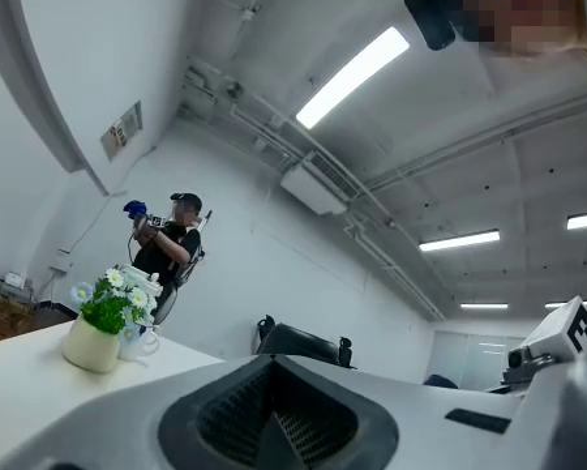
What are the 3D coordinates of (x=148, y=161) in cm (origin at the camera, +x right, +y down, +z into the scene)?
(-191.5, -105.3, 219.7)

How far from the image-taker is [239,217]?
2792 millimetres

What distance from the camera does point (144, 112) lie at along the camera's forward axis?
64.78 inches

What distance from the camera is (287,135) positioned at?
282.5 cm

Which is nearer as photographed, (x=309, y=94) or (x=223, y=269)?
(x=309, y=94)

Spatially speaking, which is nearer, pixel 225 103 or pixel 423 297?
pixel 225 103

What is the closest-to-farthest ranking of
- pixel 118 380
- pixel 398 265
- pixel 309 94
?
pixel 118 380
pixel 309 94
pixel 398 265

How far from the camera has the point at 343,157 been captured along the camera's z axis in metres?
2.908

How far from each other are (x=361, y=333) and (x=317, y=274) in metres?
1.689

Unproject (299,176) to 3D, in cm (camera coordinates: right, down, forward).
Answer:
(9.3, -85.4, 287.8)

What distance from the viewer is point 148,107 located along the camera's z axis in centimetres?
165.5

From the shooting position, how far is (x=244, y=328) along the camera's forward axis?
2490mm

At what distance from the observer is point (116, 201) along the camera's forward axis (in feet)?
6.133

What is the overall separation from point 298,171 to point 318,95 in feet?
3.838

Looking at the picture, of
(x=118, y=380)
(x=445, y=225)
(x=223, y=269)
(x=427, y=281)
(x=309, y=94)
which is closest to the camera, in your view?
(x=118, y=380)

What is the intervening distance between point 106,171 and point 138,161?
67.8 cm

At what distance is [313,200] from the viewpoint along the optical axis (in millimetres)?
3218

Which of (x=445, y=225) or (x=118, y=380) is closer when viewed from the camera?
(x=118, y=380)

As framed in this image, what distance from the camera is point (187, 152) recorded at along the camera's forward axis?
2.537 m

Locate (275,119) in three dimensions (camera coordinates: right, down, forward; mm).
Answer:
(-209, -1560, 2492)

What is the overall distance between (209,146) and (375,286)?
13.820 ft

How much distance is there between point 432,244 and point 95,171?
453.7cm

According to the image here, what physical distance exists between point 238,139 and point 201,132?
0.581 m
